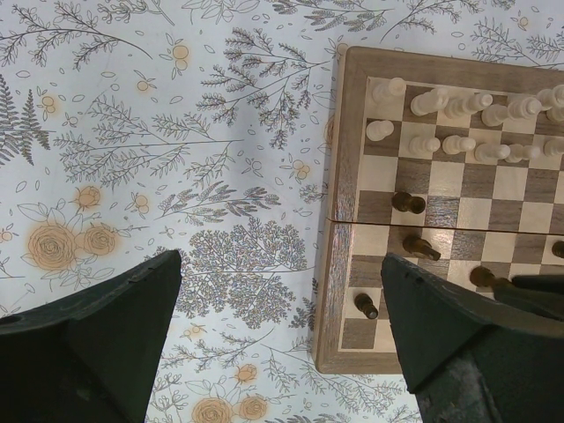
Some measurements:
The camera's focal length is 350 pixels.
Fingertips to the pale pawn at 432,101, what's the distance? Around 0.188 m.
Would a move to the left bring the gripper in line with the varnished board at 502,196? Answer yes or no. No.
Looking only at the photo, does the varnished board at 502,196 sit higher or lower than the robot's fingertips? Higher.
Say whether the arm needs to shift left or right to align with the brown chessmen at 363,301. Right.
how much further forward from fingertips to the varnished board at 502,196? Around 0.130 m.
